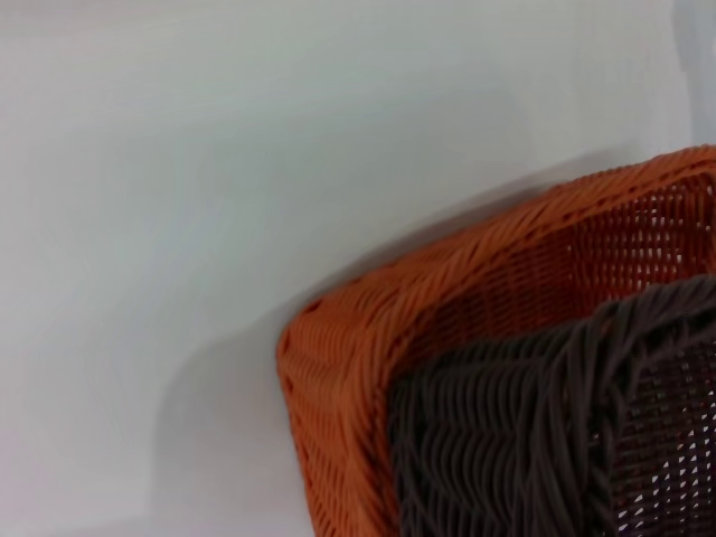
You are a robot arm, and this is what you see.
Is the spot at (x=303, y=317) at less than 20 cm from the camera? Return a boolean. False
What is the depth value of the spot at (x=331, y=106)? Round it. ~31 cm.
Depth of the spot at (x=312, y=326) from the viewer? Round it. ~30 cm.
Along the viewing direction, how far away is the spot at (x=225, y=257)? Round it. ~29 cm.
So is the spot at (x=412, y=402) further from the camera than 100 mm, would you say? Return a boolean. True
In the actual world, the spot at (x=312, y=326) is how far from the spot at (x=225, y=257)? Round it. ~5 cm.
